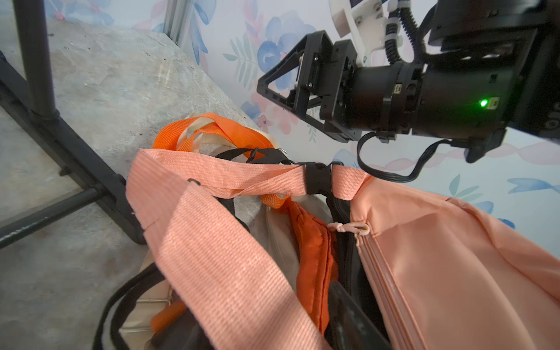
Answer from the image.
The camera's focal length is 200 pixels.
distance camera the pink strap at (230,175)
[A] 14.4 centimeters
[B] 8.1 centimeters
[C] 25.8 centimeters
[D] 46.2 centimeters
[C] 25.8 centimeters

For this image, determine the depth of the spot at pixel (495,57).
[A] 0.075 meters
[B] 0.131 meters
[B] 0.131 meters

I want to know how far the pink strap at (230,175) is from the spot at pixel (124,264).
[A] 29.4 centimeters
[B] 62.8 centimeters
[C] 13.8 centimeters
[C] 13.8 centimeters

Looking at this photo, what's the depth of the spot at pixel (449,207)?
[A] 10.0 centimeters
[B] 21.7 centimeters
[B] 21.7 centimeters

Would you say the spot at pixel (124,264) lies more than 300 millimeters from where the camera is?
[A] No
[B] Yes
[A] No

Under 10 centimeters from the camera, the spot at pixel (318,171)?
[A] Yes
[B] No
[B] No

